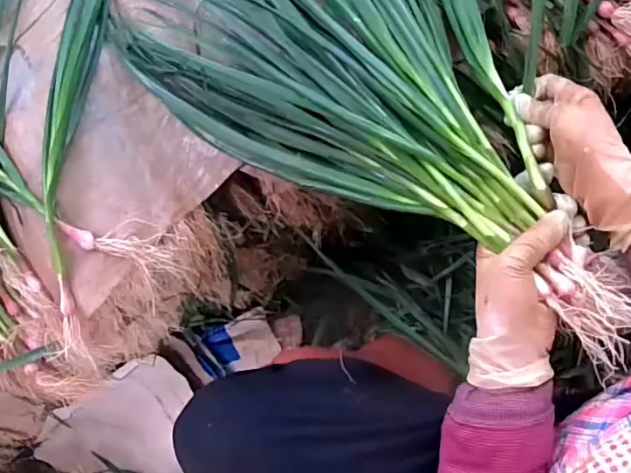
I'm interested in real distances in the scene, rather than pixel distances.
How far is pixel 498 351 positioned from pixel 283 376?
0.689 ft

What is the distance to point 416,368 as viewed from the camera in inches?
26.16

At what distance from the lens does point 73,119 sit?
0.53 meters

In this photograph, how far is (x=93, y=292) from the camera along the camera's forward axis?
497mm

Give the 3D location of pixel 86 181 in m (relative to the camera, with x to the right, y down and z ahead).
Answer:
(-0.243, -0.055, 0.525)

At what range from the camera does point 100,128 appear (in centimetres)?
53.8

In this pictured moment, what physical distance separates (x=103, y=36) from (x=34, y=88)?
0.325 feet

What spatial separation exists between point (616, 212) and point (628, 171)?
0.109 feet

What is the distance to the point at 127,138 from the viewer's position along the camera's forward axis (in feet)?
1.78

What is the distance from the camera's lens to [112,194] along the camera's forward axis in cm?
52.7

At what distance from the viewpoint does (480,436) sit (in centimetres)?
36.1

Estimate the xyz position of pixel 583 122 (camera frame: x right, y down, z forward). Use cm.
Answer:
(19.6, -8.7, 35.7)

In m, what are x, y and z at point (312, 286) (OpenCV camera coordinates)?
(-0.005, 0.069, 0.747)

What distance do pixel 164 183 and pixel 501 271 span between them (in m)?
0.35

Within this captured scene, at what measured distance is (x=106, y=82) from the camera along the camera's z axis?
54.8 centimetres

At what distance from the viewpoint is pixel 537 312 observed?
367 millimetres
